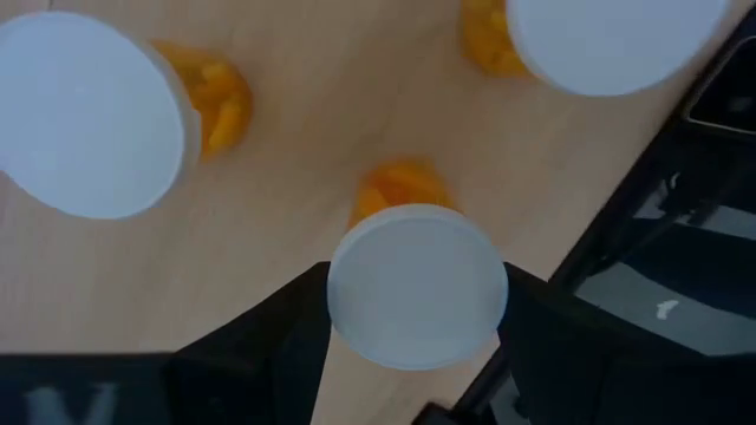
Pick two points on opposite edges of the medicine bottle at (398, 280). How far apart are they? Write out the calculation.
True size ≈ 4.2 cm
Endpoints: (336, 330), (473, 223)
Size in pixels = sqrt((473 - 336)^2 + (330 - 223)^2) = 174 px
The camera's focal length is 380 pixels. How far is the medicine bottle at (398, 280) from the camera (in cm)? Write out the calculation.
Distance from the camera = focal length * true size / size in pixels = 380 * 4.2 / 174 = 9.2 cm
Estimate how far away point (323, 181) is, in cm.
16.4
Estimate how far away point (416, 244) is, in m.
0.09
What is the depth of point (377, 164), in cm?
16.3
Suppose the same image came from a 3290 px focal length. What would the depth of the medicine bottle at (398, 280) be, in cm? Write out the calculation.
Distance from the camera = focal length * true size / size in pixels = 3290 * 4.2 / 174 = 79.4 cm
